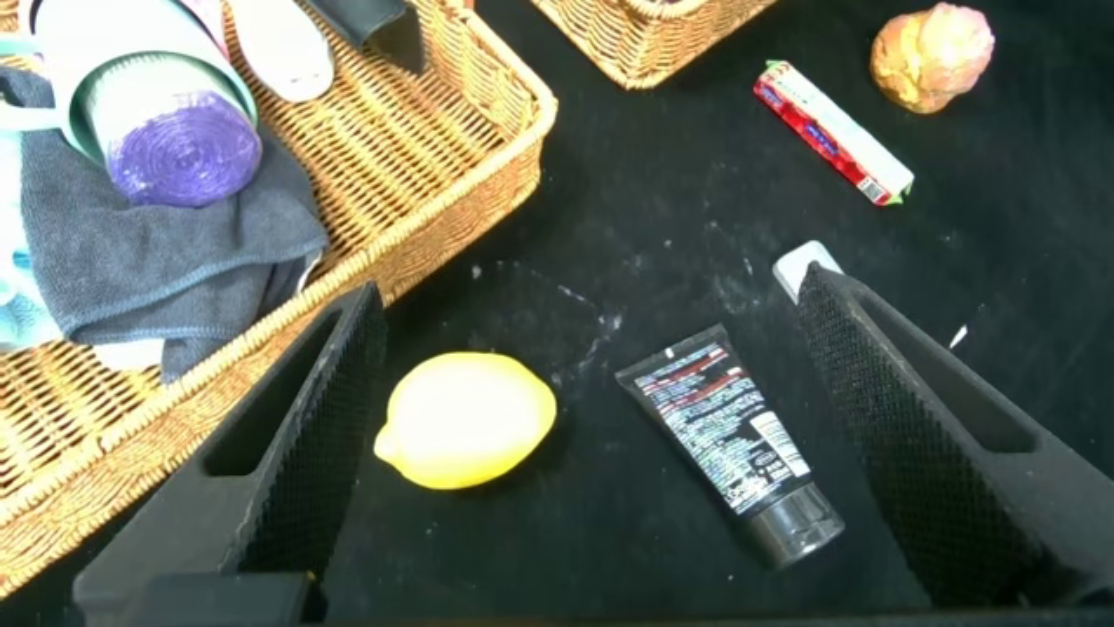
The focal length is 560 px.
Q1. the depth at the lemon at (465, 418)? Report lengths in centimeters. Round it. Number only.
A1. 26

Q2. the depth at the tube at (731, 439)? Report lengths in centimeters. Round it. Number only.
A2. 30

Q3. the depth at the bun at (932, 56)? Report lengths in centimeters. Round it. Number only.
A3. 40

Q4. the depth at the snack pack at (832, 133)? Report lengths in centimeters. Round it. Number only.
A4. 39

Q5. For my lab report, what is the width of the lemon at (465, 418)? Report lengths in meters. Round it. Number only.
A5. 0.07

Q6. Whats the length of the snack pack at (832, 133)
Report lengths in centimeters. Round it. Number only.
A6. 13

